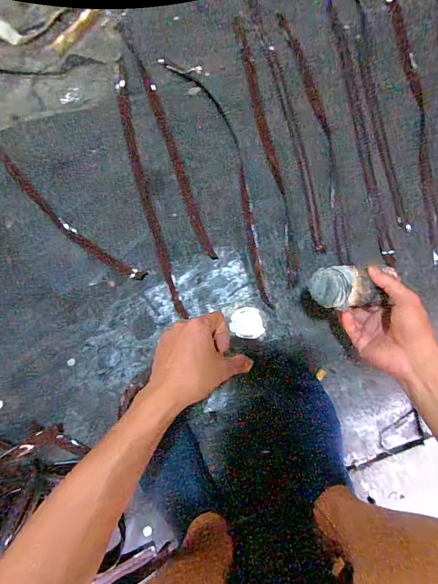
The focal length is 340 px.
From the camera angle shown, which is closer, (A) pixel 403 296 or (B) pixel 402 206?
(A) pixel 403 296

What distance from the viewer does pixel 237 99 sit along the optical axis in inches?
22.67

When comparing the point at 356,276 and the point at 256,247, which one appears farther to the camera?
the point at 256,247

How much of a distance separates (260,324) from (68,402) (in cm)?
32.1

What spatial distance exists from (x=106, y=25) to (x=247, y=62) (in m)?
0.273

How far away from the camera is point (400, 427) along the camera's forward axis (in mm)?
523

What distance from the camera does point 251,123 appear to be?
57.2cm

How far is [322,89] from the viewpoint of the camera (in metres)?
0.570

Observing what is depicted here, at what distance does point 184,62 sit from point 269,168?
0.815ft

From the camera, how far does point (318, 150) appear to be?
1.853 feet

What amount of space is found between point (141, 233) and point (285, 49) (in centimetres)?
39.9

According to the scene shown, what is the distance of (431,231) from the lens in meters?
0.539

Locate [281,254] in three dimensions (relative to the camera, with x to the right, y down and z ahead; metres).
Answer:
(0.101, -0.061, 0.551)

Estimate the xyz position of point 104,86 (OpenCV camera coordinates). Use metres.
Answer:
(-0.206, -0.370, 0.611)

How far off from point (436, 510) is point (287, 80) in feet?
2.296

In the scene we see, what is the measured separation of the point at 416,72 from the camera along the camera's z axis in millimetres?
543

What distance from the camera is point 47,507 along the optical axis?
293 millimetres

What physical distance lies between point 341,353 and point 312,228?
0.675 feet

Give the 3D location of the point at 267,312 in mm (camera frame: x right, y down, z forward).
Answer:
(78, 32, 547)

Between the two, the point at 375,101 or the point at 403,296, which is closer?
the point at 403,296

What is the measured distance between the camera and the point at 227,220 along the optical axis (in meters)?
0.554
